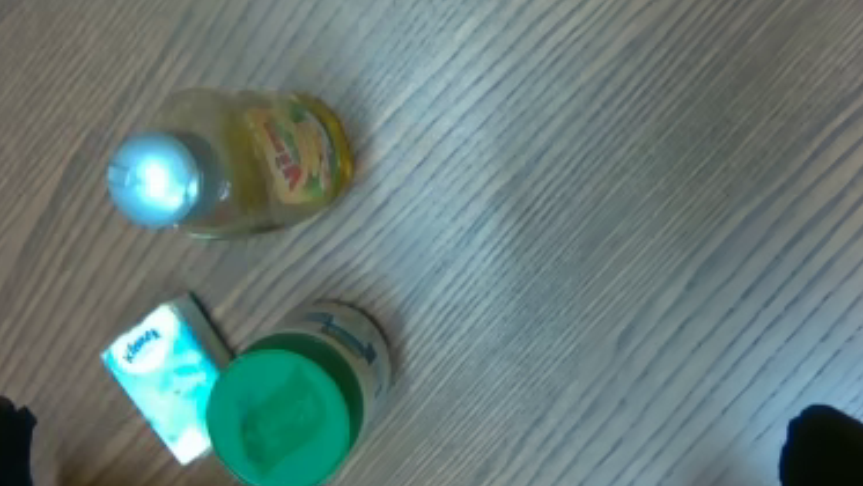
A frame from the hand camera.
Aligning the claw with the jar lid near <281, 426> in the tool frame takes 0.064 meters left and 0.166 meters down.
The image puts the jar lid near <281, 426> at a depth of 0.324 meters.
